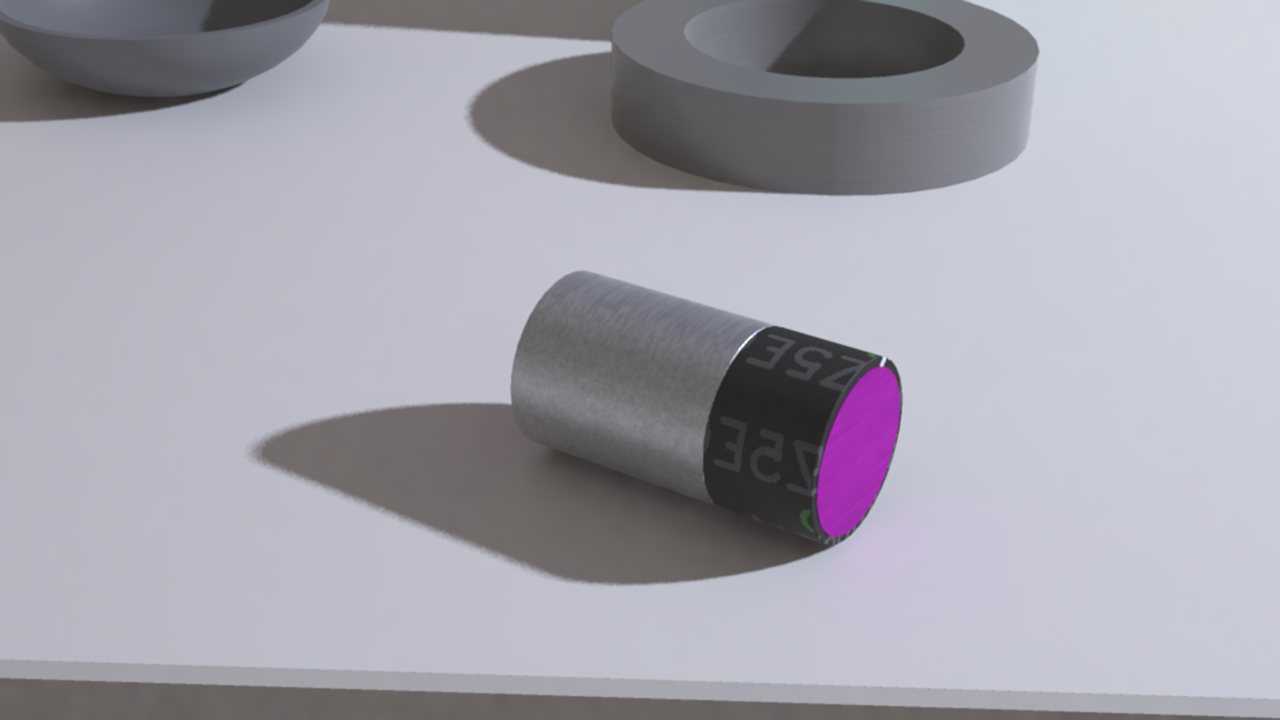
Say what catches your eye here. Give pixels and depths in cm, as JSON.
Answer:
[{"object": "battery", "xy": [709, 403], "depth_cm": 30.0}, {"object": "bowl", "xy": [158, 55], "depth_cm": 47.9}]

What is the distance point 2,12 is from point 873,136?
0.24 m

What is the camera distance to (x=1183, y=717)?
0.27m

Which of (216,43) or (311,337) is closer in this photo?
(311,337)

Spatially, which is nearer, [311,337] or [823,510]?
[823,510]

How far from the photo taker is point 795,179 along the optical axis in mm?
452

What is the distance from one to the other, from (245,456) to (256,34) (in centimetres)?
19.2

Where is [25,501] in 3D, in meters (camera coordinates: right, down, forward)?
(-0.107, 0.025, 0.316)

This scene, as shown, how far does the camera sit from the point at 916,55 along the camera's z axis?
521 millimetres

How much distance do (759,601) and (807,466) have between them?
2.3 cm

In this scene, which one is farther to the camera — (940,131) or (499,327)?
(940,131)

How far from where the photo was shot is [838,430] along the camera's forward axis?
0.29 meters

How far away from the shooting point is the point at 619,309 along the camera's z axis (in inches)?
12.41

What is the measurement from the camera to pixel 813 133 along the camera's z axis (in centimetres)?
44.6

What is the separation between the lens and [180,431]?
13.37 inches

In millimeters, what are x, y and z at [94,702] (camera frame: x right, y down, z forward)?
(-83, 52, 276)

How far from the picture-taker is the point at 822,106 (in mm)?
443

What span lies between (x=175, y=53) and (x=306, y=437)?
0.18 meters
